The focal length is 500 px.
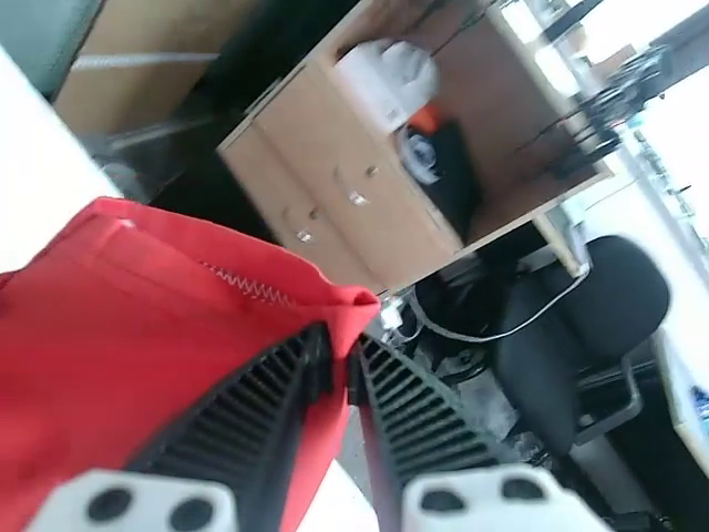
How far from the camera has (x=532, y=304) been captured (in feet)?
5.42

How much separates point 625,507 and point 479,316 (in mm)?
869

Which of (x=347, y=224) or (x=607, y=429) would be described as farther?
(x=607, y=429)

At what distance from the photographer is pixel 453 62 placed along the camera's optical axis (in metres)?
1.10

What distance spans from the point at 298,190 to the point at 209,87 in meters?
0.81

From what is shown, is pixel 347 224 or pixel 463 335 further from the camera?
pixel 463 335

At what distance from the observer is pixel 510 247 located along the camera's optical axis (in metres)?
1.71

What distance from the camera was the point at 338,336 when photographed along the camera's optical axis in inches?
5.36

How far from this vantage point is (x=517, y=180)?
1.14 m

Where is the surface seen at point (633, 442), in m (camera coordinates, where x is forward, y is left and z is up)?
(1.671, -0.890, -0.588)

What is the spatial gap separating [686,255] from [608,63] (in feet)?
2.81

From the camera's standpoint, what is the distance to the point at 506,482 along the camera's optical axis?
77 millimetres

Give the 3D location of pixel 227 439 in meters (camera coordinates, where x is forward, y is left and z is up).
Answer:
(0.089, 0.025, -0.031)

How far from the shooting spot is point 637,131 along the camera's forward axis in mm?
2039

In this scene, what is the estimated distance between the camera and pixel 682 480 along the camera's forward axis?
5.213 feet

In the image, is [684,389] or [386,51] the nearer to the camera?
[386,51]

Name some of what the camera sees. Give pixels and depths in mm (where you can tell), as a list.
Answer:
- office chair (588, 333): 1739 mm
- red shirt (133, 333)
- wooden cabinet (366, 177): 1059 mm

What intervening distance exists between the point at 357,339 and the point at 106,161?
1.42m
